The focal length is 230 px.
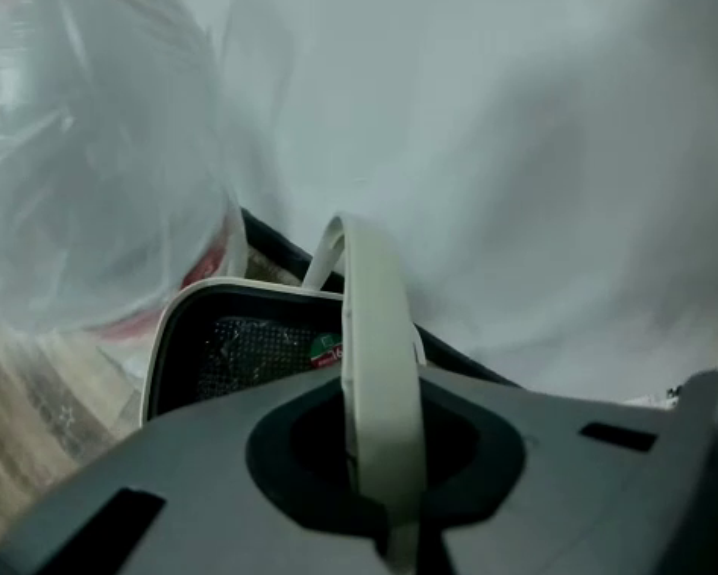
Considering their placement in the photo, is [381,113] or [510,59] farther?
[381,113]

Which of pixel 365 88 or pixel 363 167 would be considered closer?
pixel 365 88

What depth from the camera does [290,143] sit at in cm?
23.9

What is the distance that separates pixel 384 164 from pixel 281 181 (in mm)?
163

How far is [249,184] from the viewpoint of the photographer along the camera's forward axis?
1.081ft

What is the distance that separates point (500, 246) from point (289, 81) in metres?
0.29

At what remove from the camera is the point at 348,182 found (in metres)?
0.25

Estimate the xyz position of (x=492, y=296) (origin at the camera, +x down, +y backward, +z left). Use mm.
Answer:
(16, -278, -175)

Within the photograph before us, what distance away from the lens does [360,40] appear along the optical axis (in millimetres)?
124

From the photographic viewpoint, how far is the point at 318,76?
6.39 inches

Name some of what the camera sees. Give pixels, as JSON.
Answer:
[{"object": "white band", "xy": [380, 360]}]

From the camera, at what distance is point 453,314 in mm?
342

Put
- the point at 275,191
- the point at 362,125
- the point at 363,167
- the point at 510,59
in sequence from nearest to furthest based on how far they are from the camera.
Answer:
1. the point at 510,59
2. the point at 362,125
3. the point at 363,167
4. the point at 275,191

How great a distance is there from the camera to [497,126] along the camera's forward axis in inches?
5.49

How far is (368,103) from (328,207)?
0.15 m

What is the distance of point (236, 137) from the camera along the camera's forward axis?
0.26m

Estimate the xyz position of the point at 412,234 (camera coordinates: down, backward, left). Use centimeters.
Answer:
(-6.4, -26.8, -6.4)

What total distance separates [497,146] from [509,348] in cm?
31.4
